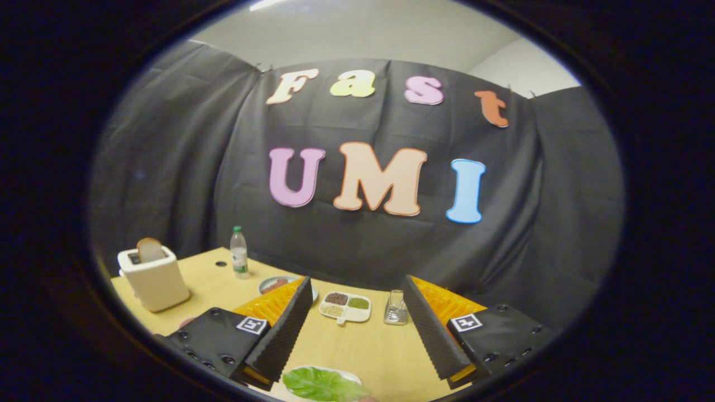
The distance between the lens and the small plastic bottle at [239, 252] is 21.1 in.
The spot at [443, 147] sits 25.5 in from the camera.
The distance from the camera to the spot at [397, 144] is 26.6 in.
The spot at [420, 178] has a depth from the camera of 26.9 in.
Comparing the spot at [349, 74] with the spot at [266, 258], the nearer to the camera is the spot at [349, 74].
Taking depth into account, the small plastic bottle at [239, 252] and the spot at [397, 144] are 30.1 in apart.
